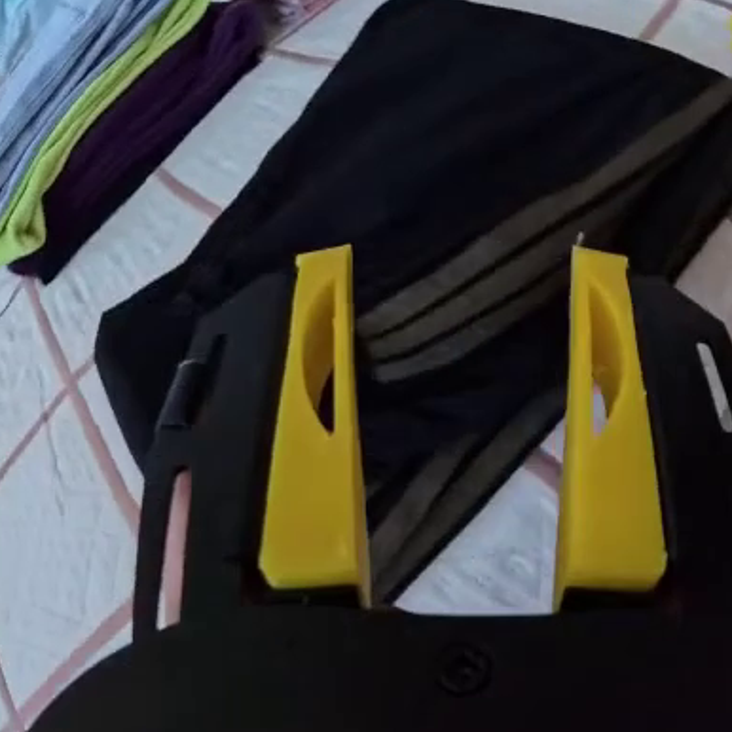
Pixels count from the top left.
**How far off is the point at (465, 158) from the point at (255, 700)? I need it in inches. A rough figure will do.**
15

**Check whether the point at (35, 294) lies at a greater depth than the point at (365, 31). (yes/no)**
yes

**Give an estimate of the distance between the point at (365, 31) and the point at (473, 484). I need it in inches. A rough figure will do.**
20

**Distance from the point at (35, 294) to the point at (512, 499)? I need it in inches. A rough figure will do.**
27

**So how far away from us is the point at (255, 700) in this picture? I need it in inches. A rough figure will do.**
2

